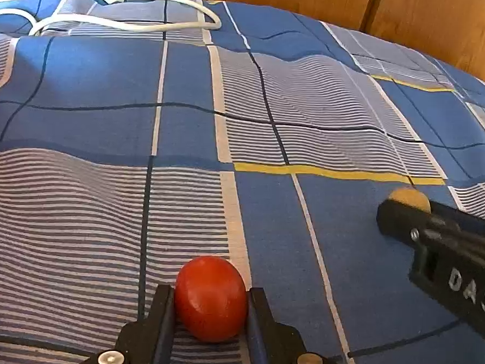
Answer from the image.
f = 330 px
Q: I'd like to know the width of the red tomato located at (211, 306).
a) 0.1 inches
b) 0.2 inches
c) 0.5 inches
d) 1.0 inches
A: d) 1.0 inches
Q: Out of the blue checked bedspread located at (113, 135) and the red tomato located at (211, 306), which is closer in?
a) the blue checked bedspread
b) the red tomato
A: b) the red tomato
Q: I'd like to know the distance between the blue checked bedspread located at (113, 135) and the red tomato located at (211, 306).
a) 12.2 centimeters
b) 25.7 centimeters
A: a) 12.2 centimeters
